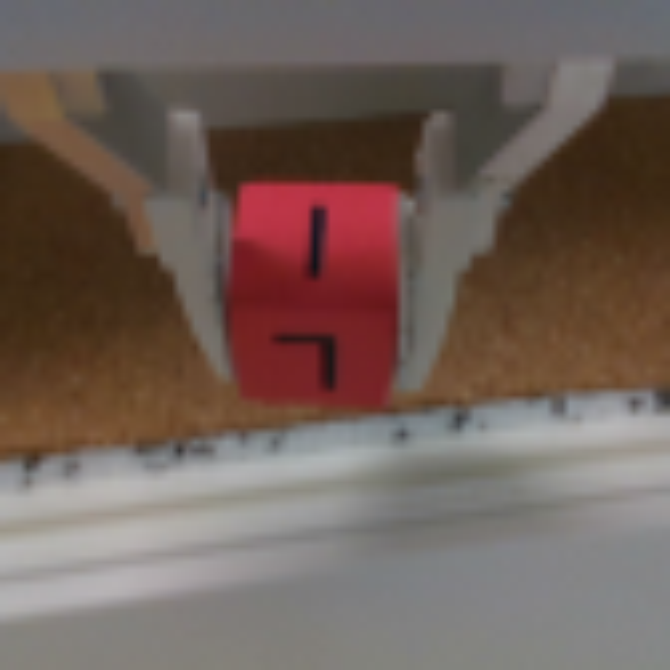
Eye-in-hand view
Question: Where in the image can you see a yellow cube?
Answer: not visible

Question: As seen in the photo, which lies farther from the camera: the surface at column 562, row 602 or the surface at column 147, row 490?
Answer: the surface at column 147, row 490

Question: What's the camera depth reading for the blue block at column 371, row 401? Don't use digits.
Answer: not visible

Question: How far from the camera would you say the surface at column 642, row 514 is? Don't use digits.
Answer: twenty-three centimetres

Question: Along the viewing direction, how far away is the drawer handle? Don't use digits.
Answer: not visible

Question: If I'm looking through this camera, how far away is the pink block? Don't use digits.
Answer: eighteen centimetres

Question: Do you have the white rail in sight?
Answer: yep

